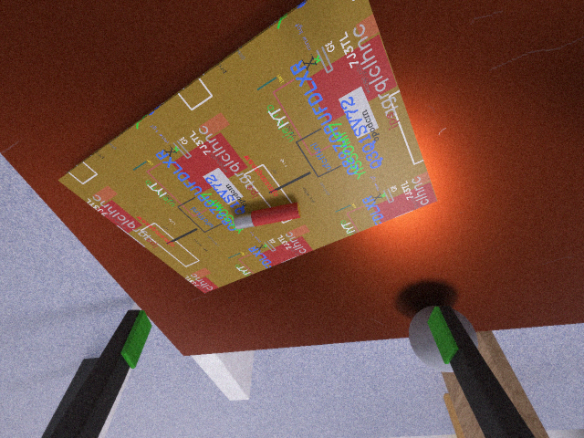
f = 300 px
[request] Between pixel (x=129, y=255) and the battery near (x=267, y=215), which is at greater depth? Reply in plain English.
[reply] Looking at pixel (x=129, y=255) and the battery near (x=267, y=215), the one further back is pixel (x=129, y=255).
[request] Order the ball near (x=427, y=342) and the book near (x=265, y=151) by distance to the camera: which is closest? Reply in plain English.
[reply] Comparing the ball near (x=427, y=342) with the book near (x=265, y=151), the nearer to the camera is the book.
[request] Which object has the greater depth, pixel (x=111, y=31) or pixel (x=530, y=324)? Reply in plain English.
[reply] From the camera's viewpoint, the farther of pixel (x=111, y=31) and pixel (x=530, y=324) is pixel (x=530, y=324).
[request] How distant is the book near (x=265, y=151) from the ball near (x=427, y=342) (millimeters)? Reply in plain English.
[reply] The real-world distance between the ball near (x=427, y=342) and the book near (x=265, y=151) is approximately 213 mm.
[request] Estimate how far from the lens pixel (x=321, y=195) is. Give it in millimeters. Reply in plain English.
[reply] The camera sees pixel (x=321, y=195) at a depth of 194 mm.
